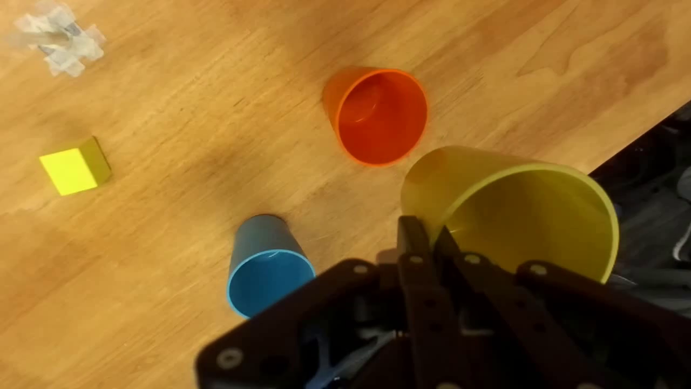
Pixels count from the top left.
Q1. Is the yellow cup at column 518, row 211 less than 140 mm out from the lens? Answer in JSON.
A1. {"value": false}

Q2. closest to cam between the point at column 243, row 98 and the point at column 360, row 332? Answer in JSON.
A2. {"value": "point at column 360, row 332"}

Q3. So how far away from us is the point at column 542, row 322 in this picture (millimeters)? Answer in JSON.
A3. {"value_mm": 91}

Q4. What distance separates the point at column 326, row 112 from the camera (millimeters)? Answer in JSON.
A4. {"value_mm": 357}

